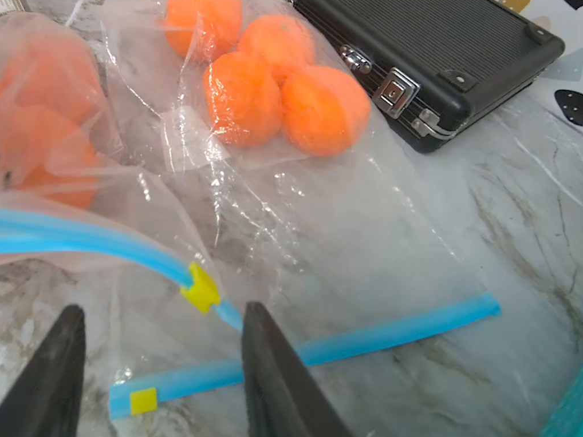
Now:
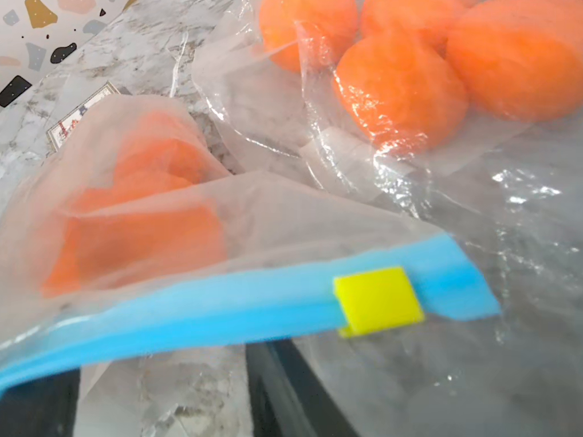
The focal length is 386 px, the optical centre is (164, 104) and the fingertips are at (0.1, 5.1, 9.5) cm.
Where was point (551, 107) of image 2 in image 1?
[321, 149]
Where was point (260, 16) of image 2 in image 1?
out of view
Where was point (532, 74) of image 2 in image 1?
[321, 124]
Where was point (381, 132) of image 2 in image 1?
[223, 119]
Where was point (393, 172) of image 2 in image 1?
[218, 150]
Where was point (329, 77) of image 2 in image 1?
[205, 66]
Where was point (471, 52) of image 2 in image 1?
[296, 92]
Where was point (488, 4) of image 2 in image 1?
[318, 68]
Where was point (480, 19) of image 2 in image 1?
[310, 75]
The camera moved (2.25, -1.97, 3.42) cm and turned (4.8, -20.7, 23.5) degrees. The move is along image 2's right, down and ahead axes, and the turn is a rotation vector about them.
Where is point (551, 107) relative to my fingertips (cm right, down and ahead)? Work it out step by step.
In image 1: (321, 149)
Lens distortion: small, but non-square pixels can throw off triangulation
Depth by eye ≈ 20.1 cm
Right of the camera ≈ 20.3 cm
Down from the camera ≈ 0.1 cm
From the fingertips = (right, down, depth) − fingertips = (20.3, 0.1, 20.1) − (0.1, 5.1, 9.5) = (20.2, -5.0, 10.6) cm
Would the fingertips close on that exact spot? no
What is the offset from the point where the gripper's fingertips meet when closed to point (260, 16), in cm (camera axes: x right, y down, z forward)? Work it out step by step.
In image 1: out of view, so can't triangulate
Depth by eye ≈ 30.0 cm
Right of the camera ≈ 7.5 cm
Down from the camera ≈ -6.4 cm
From the fingertips = (right, down, depth) − fingertips = (7.5, -6.4, 30.0) − (0.1, 5.1, 9.5) = (7.4, -11.5, 20.5) cm
Would the fingertips close on that exact spot? no
